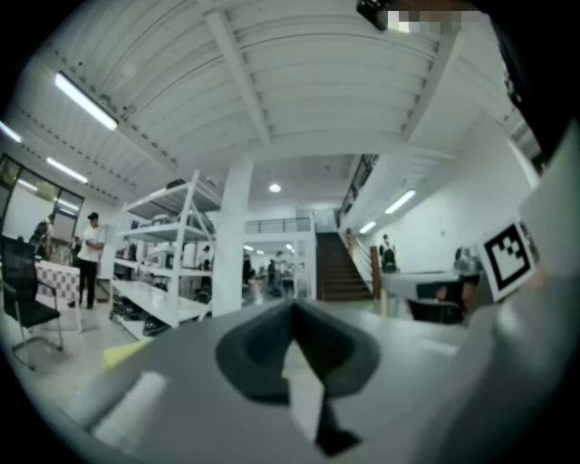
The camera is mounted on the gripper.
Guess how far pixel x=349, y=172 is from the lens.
6.49 m.

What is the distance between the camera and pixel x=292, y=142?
1.66 m.

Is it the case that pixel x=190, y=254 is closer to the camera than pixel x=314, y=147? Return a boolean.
False

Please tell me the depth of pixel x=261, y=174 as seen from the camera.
6.46 m.

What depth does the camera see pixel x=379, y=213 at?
4.23 m.

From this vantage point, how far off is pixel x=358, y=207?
3.88 m.

